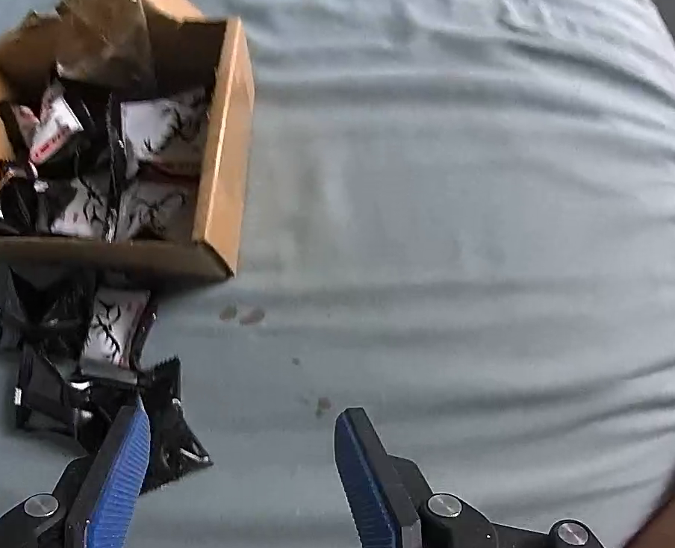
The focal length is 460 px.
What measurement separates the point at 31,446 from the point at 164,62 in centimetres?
23.1

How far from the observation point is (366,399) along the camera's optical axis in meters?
0.224

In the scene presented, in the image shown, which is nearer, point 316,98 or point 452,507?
point 452,507

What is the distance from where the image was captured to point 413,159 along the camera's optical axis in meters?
0.252

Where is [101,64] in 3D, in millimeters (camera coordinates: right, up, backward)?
(-114, 110, -197)

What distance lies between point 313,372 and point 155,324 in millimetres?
87

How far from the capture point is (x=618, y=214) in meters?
0.242

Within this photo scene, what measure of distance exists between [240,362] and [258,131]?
13.1 cm

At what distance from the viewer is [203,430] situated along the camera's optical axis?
0.719 ft

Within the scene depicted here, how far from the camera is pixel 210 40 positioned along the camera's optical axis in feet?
0.658

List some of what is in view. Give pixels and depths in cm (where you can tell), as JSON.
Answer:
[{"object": "blue-grey bed sheet", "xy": [467, 131], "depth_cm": 25.5}, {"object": "open brown cardboard box", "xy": [220, 184]}]

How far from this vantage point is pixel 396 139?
0.255 meters

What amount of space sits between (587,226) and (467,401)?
0.398ft

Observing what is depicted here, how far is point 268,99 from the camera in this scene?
0.865 feet

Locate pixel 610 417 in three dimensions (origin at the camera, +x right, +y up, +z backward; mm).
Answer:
(154, -73, -215)

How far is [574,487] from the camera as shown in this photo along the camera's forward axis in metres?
0.207

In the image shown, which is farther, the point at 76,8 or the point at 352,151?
the point at 352,151
